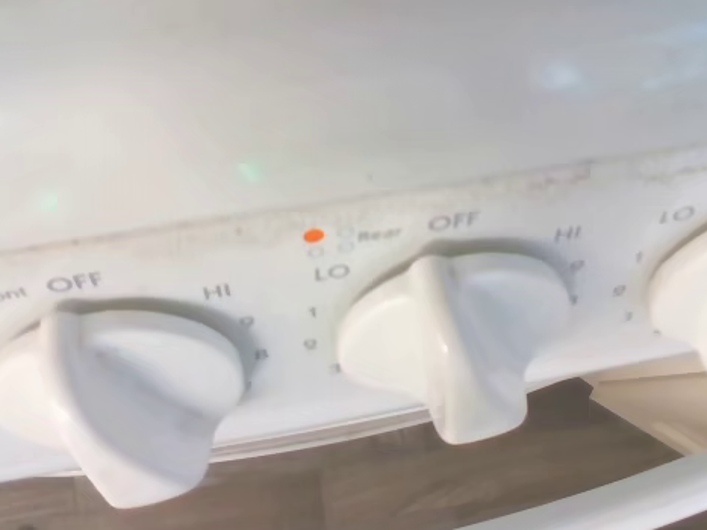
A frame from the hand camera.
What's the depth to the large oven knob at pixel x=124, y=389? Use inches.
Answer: 6.7
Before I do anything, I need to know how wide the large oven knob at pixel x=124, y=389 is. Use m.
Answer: 0.030
